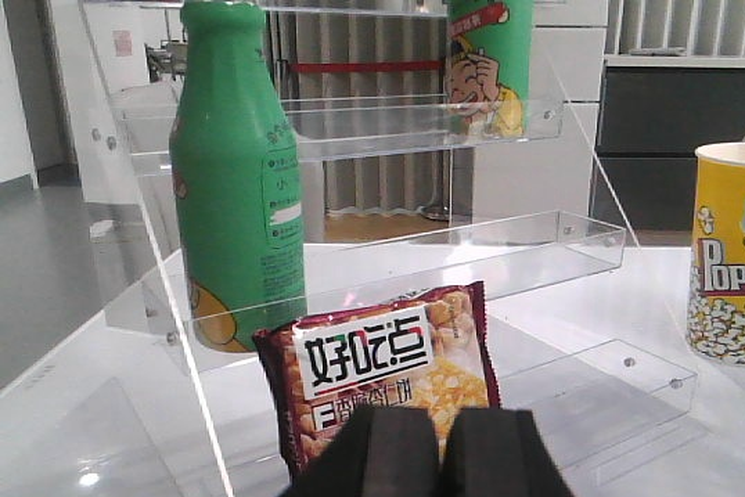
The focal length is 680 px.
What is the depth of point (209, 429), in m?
0.33
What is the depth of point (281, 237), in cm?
36.8
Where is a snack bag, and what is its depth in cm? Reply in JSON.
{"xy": [413, 349], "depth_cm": 38.2}
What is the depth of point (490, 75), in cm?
51.8
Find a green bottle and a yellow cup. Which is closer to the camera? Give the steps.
Green bottle: at (231, 139), depth: about 34.1 cm
Yellow cup: at (730, 294), depth: about 57.5 cm
Depths: 34.1 < 57.5
Answer: green bottle
